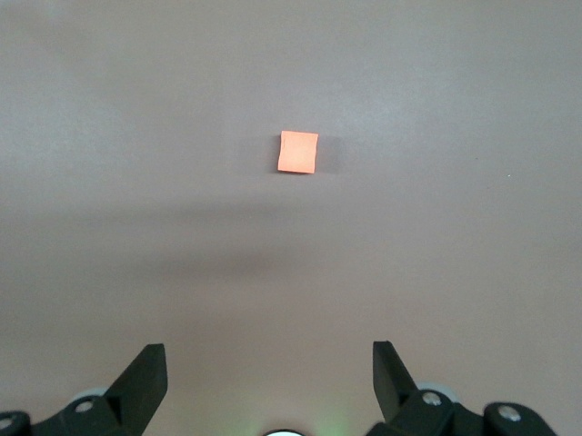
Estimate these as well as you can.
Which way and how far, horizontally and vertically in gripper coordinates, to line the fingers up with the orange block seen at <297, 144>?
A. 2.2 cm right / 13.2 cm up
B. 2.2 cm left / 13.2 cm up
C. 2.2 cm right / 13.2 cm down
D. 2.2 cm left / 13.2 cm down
A
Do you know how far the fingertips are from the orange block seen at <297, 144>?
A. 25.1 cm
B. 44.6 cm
B
